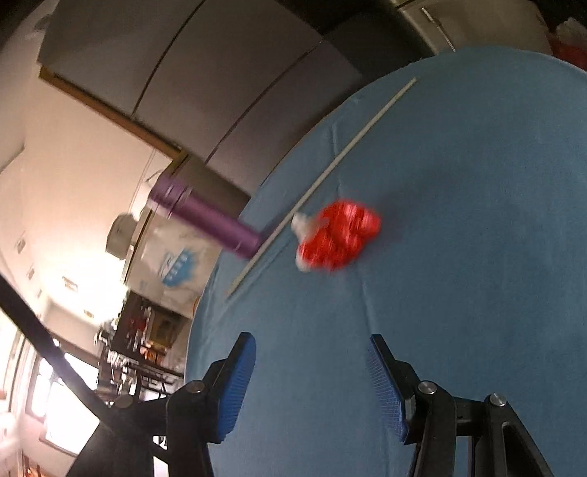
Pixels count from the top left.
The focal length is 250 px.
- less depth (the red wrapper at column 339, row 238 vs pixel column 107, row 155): The red wrapper at column 339, row 238.
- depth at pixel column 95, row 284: 283.2 centimetres.
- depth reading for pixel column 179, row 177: 105.7 centimetres.
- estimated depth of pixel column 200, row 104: 68.8 centimetres.
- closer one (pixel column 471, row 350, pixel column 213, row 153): Pixel column 471, row 350.
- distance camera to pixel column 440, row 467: 3.4 centimetres.
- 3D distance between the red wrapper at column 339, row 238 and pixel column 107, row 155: 212.4 centimetres.
